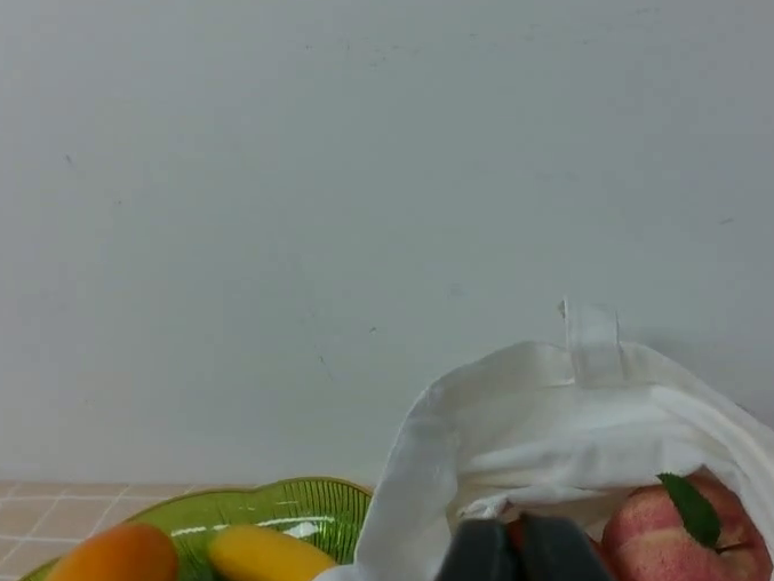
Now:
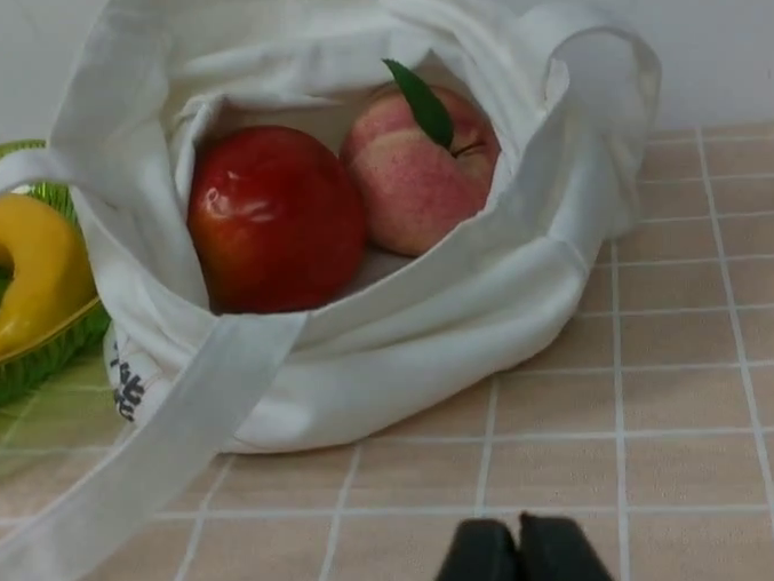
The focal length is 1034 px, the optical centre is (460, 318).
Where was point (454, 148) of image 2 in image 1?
[719, 545]
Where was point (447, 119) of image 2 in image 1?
[714, 519]
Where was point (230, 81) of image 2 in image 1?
[510, 473]
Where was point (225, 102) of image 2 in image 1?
[508, 503]
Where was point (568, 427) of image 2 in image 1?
out of view
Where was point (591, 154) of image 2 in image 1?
out of view
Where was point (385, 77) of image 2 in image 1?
[656, 482]
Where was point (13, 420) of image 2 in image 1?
out of view
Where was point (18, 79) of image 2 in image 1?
[306, 411]
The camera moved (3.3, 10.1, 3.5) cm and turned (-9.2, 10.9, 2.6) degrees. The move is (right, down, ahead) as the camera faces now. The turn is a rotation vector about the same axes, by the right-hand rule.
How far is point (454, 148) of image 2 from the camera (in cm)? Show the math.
Match in image 1: (719, 545)
Lens distortion: small
Corrected for the turn = (719, 545) rotated by (9.2, -10.9, -2.6) degrees = (519, 364)
Shift in y = 364 - 148 = 216 px
Pixels from centre = 364 - 318 = 46 px
Depth = (focal length * move down - pixels from centre * move ahead) / shift = (1034 * 10.1 - 46 * 3.5) / 216 = (10443.4 - 161) / 216 = 10282.4 / 216 = 47.6 cm
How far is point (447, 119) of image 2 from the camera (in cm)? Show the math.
Match in image 1: (714, 519)
Lens distortion: small
Corrected for the turn = (714, 519) rotated by (9.2, -10.9, -2.6) degrees = (514, 340)
Shift in y = 340 - 119 = 221 px
Pixels from centre = 340 - 318 = 22 px
Depth = (focal length * move down - pixels from centre * move ahead) / shift = (1034 * 10.1 - 22 * 3.5) / 221 = (10443.4 - 77) / 221 = 10366.4 / 221 = 46.9 cm
